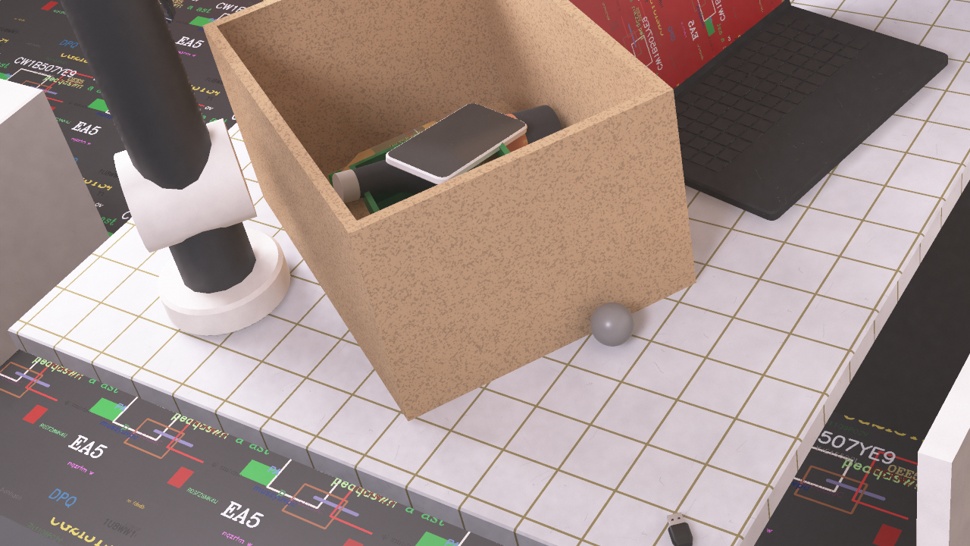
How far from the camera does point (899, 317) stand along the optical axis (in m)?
2.06

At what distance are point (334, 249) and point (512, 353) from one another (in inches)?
7.32

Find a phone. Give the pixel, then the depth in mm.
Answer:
[455,143], 1408 mm

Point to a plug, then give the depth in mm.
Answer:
(679, 530), 1165 mm

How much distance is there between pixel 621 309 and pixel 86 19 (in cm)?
51.9

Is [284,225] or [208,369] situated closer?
[208,369]

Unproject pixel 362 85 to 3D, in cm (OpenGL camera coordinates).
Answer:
(-13.0, 19.9, -157.3)

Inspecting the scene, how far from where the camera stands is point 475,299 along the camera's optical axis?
1274 mm

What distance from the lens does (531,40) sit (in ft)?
4.88

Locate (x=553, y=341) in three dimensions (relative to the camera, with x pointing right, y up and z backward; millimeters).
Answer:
(62, -62, -1344)

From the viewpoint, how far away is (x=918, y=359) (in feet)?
6.86

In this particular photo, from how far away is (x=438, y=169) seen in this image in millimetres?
1365

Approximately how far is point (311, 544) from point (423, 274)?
1123 mm

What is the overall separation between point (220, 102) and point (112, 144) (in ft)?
0.81

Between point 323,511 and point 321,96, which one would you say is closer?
point 321,96

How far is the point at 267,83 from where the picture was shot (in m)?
1.52

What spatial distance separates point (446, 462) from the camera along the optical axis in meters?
1.27

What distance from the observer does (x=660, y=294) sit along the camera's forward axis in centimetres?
137.2

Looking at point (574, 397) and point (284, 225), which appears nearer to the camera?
point (574, 397)
